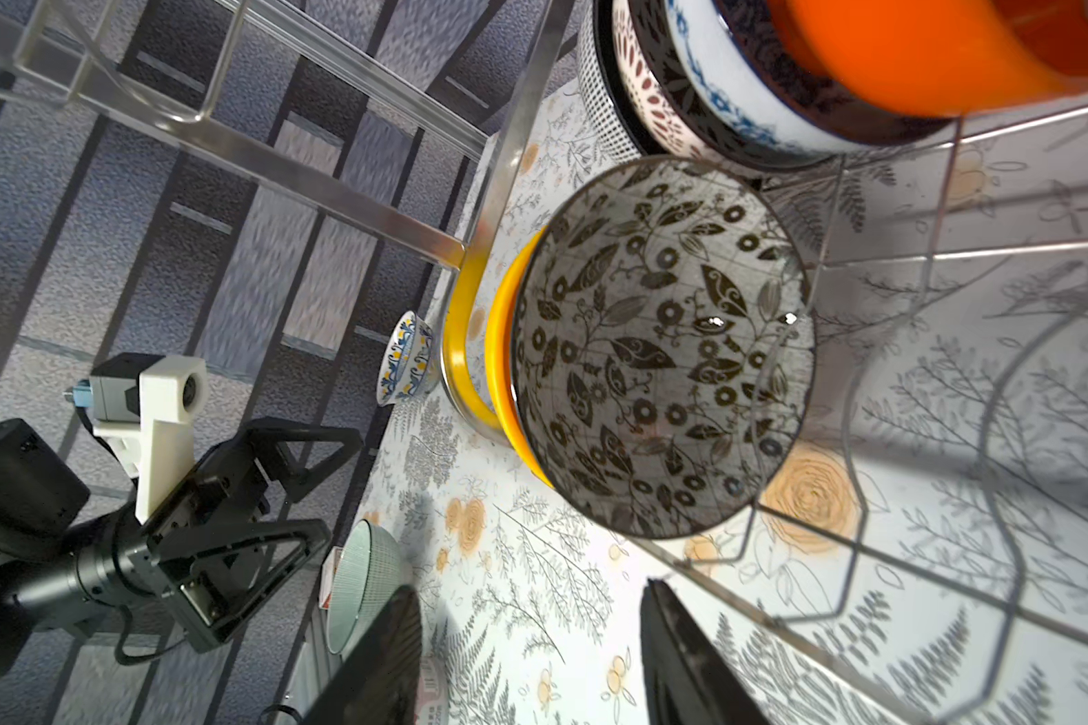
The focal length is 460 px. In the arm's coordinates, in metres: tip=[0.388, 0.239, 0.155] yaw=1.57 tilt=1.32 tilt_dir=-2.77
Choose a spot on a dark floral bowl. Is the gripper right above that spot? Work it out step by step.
Dark floral bowl: pixel (659, 350)
Going straight down, the gripper lands at: (862, 662)
Error right in the picture ≈ -0.010 m
Error up in the picture ≈ 0.103 m
Picture right, in the arm's axes = (cos(yaw), sin(yaw)) = (cos(1.57), sin(1.57)) = (0.001, 1.000)
Picture up, in the arm's axes = (-sin(yaw), cos(yaw)) = (-1.000, 0.001)
Move = error right * picture right + error up * picture up = -0.010 * (0.001, 1.000) + 0.103 * (-1.000, 0.001) = (-0.103, -0.010) m
Target = tip + move = (0.388, 0.239) + (-0.103, -0.010) = (0.285, 0.229) m
Length of the move = sqrt((-0.103)^2 + (-0.010)^2) = 0.103 m
Lined up (within 0.02 m)? 0.103 >= 0.02, so no
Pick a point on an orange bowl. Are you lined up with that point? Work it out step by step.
Orange bowl: pixel (917, 21)
Going straight down, the gripper lands at: (862, 662)
Error right in the picture ≈ 0.105 m
Error up in the picture ≈ 0.101 m
Picture right, in the arm's axes = (cos(yaw), sin(yaw)) = (cos(1.57), sin(1.57)) = (0.001, 1.000)
Picture up, in the arm's axes = (-sin(yaw), cos(yaw)) = (-1.000, 0.001)
Move = error right * picture right + error up * picture up = 0.105 * (0.001, 1.000) + 0.101 * (-1.000, 0.001) = (-0.101, 0.105) m
Target = tip + move = (0.388, 0.239) + (-0.101, 0.105) = (0.287, 0.344) m
Length of the move = sqrt((-0.101)^2 + 0.105^2) = 0.146 m
Lined up (within 0.02 m)? 0.146 >= 0.02, so no
